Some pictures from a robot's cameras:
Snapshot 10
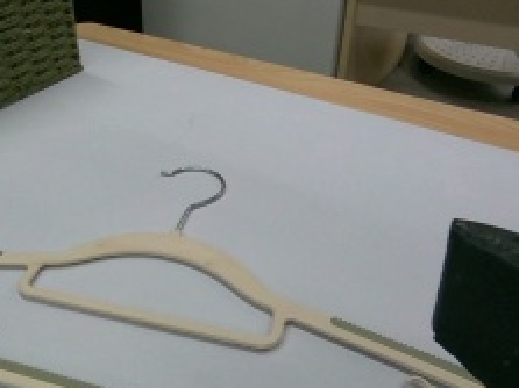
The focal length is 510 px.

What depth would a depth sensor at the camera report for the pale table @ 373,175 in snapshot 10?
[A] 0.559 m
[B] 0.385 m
B

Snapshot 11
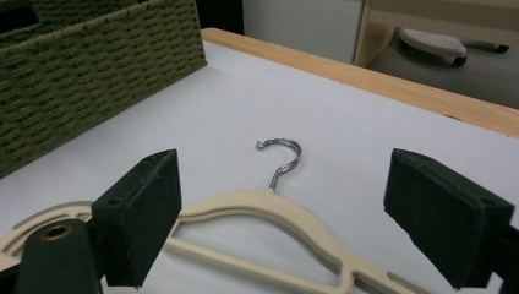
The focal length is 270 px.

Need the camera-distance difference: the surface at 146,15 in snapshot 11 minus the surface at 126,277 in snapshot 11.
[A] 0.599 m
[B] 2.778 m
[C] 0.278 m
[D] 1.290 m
C

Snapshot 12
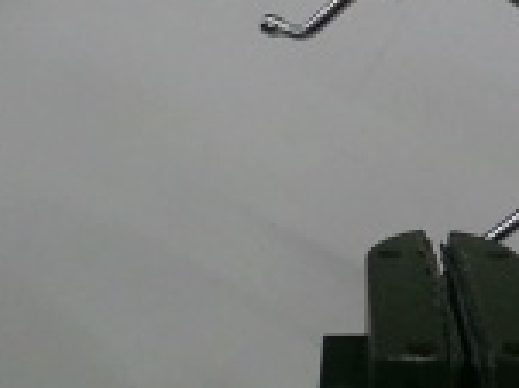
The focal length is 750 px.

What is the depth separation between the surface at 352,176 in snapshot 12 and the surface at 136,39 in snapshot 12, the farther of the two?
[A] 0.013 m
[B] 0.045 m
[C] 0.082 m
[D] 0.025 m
B

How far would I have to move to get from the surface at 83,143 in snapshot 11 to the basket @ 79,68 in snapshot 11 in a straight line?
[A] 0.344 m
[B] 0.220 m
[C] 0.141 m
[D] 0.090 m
D

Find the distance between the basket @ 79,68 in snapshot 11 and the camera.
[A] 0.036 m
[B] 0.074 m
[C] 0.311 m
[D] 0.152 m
C

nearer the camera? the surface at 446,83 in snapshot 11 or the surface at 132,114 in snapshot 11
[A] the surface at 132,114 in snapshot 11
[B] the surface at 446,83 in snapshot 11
A

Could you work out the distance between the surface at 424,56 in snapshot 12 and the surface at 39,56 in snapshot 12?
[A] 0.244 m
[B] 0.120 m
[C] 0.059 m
B

